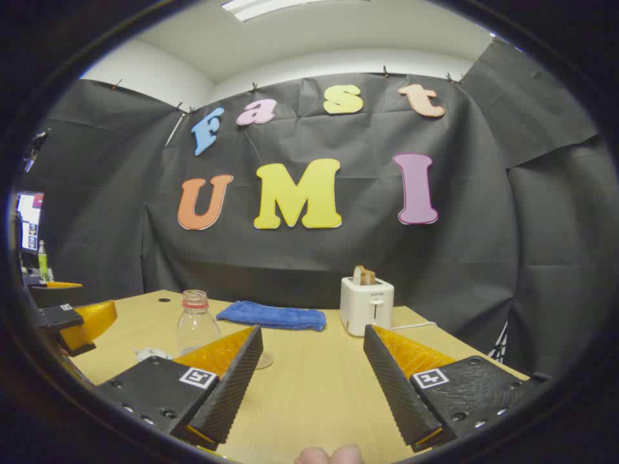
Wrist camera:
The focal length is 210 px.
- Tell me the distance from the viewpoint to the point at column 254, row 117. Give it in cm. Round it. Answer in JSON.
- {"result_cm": 103}
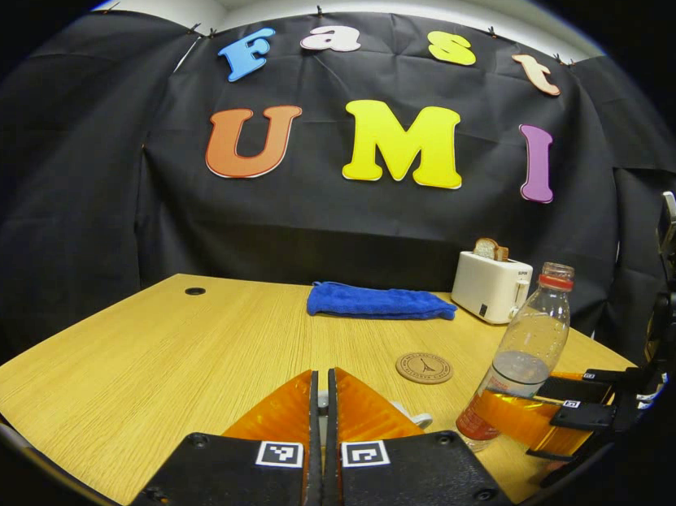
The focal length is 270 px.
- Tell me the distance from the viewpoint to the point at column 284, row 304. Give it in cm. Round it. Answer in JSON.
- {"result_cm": 57}
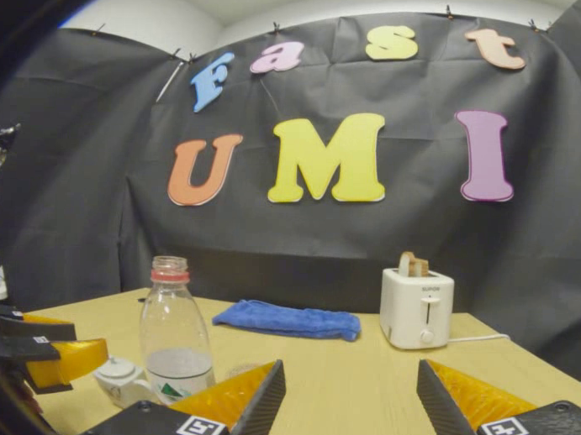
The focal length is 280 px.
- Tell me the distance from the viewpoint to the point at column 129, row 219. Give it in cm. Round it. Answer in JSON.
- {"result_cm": 115}
